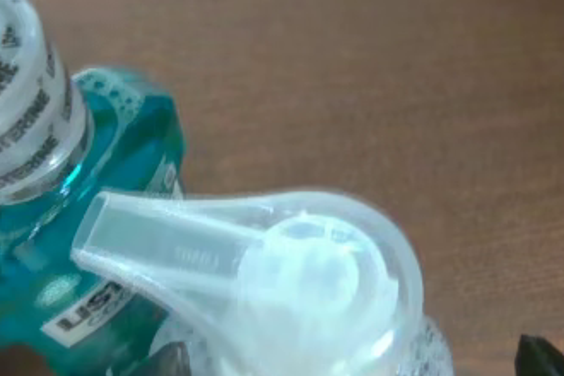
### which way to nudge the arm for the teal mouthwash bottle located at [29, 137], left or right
Left, I think.

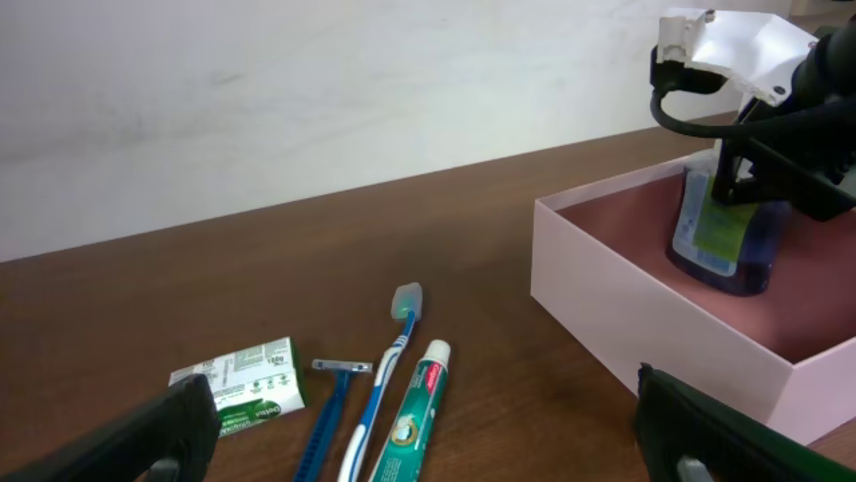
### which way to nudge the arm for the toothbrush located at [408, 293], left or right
Left, I think.

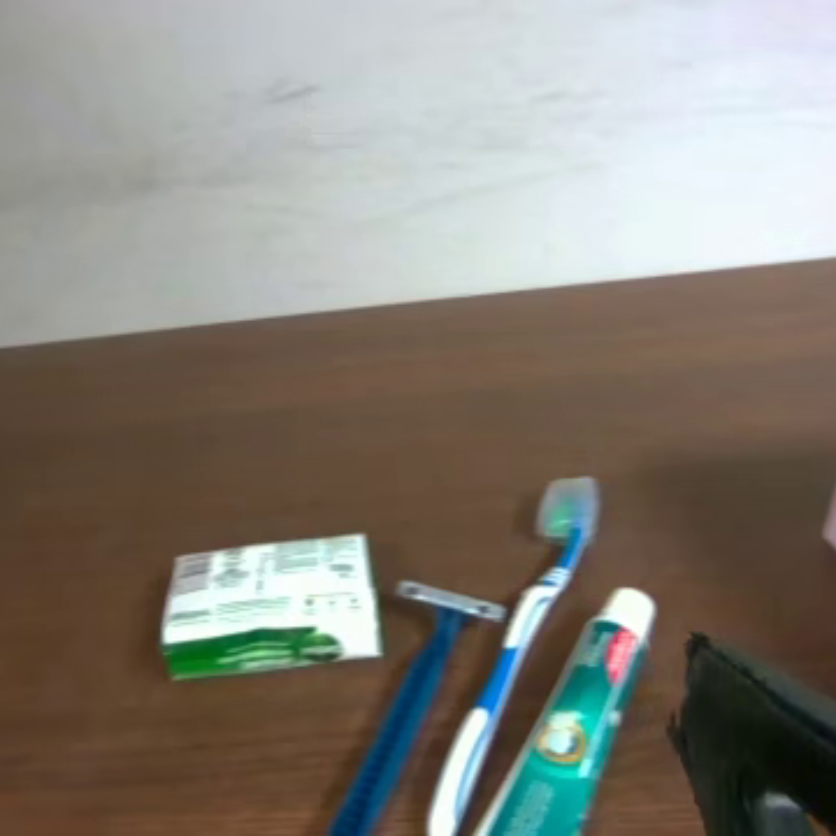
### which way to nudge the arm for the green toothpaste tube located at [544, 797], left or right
Right, I think.

